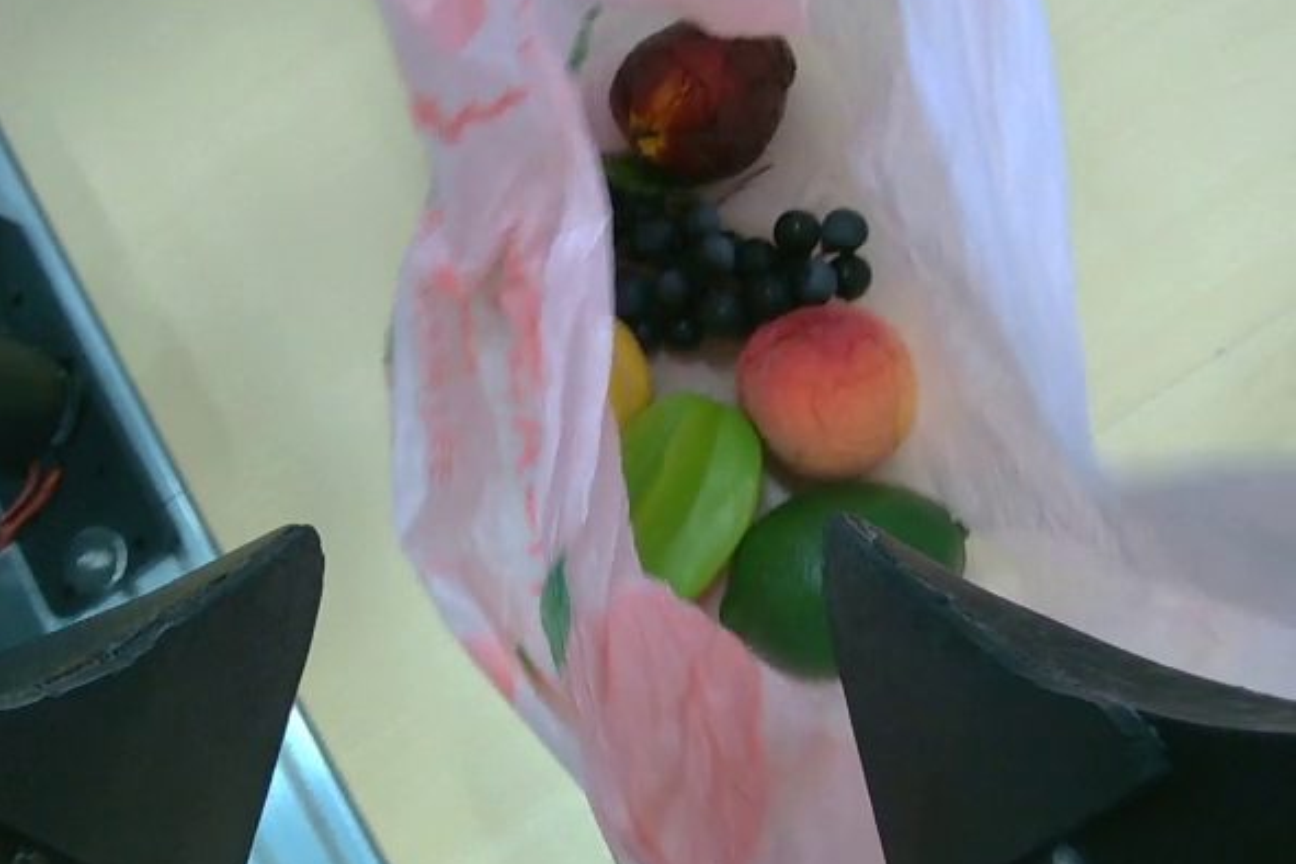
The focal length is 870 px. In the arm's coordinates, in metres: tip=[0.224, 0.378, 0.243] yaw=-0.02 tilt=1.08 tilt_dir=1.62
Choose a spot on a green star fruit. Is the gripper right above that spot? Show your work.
Green star fruit: pixel (687, 490)
Going straight down, the gripper lands at: (646, 579)
Offset right in the image ~ 0.016 m
Offset up in the image ~ 0.032 m
Image right, in the arm's axes = (cos(yaw), sin(yaw)) = (cos(-0.02), sin(-0.02)) = (1.000, -0.020)
Image up, in the arm's axes = (-sin(yaw), cos(yaw)) = (0.020, 1.000)
Move = offset right * image right + offset up * image up = 0.016 * (1.000, -0.020) + 0.032 * (0.020, 1.000) = (0.017, 0.032) m
New position = tip + move = (0.224, 0.378) + (0.017, 0.032) = (0.241, 0.410) m
Distance to move = sqrt(0.017**2 + 0.032**2) = 0.036 m
Lined up (within 0.02 m)? 0.036 >= 0.02, so no
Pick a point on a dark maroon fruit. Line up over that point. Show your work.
Dark maroon fruit: pixel (702, 97)
Going straight down, the gripper lands at: (646, 579)
Offset right in the image ~ 0.028 m
Offset up in the image ~ 0.184 m
Image right, in the arm's axes = (cos(yaw), sin(yaw)) = (cos(-0.02), sin(-0.02)) = (1.000, -0.020)
Image up, in the arm's axes = (-sin(yaw), cos(yaw)) = (0.020, 1.000)
Move = offset right * image right + offset up * image up = 0.028 * (1.000, -0.020) + 0.184 * (0.020, 1.000) = (0.032, 0.183) m
New position = tip + move = (0.224, 0.378) + (0.032, 0.183) = (0.256, 0.561) m
Distance to move = sqrt(0.032**2 + 0.183**2) = 0.186 m
Lined up already (within 0.02 m)? 0.186 >= 0.02, so no
